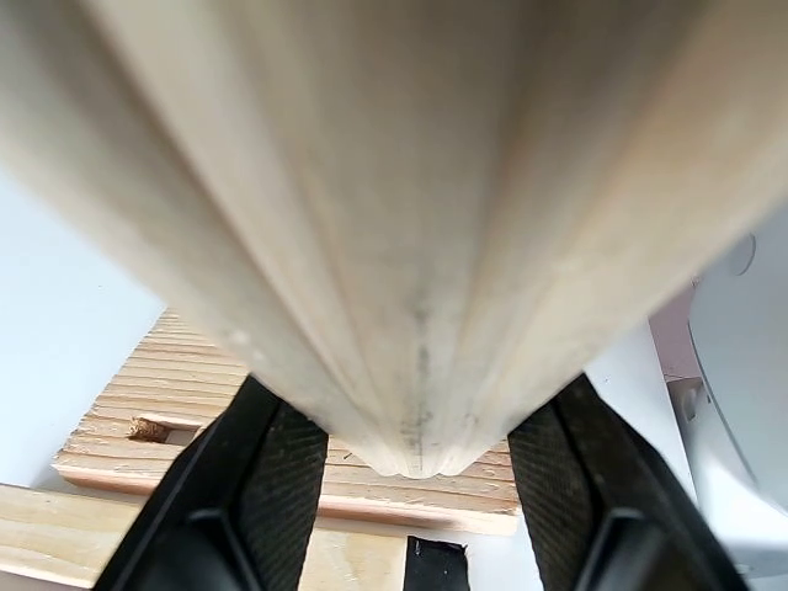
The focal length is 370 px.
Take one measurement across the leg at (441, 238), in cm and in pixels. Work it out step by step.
Real size ~ 7.4 cm
Edge pixels: (94, 238), (738, 238)
Size in the image = 738 - 94 = 644 px
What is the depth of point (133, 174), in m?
0.036
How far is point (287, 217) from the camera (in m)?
0.039
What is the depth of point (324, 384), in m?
0.062
